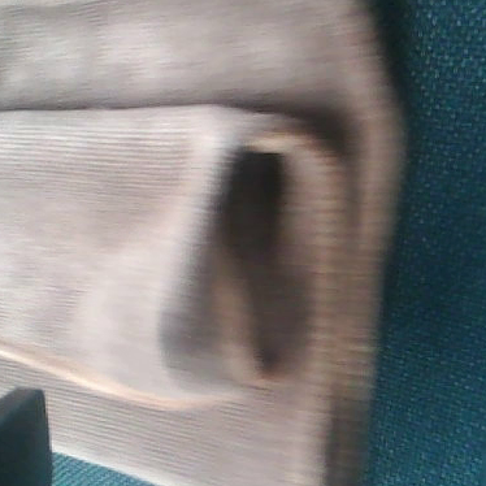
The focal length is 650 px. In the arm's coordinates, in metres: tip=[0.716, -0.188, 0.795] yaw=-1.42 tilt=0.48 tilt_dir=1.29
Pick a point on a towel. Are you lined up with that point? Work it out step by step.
Towel: at (108, 234)
Spot straight below the gripper: (323, 376)
Error right in the image ≈ -0.053 m
Error up in the image ≈ 0.031 m
Image right, in the arm's axes = (cos(yaw), sin(yaw)) = (cos(-1.42), sin(-1.42)) = (0.150, -0.989)
Image up, in the arm's axes = (-sin(yaw), cos(yaw)) = (0.989, 0.150)
Move = error right × image right + error up × image up = -0.053 × (0.150, -0.989) + 0.031 × (0.989, 0.150) = (0.023, 0.057) m
Goal = tip + move = (0.716, -0.188) + (0.023, 0.057) = (0.739, -0.131) m
Distance to move = √(0.023² + 0.057²) = 0.061 m
Lined up (within 0.02 m)? 0.061 ≥ 0.02, so no
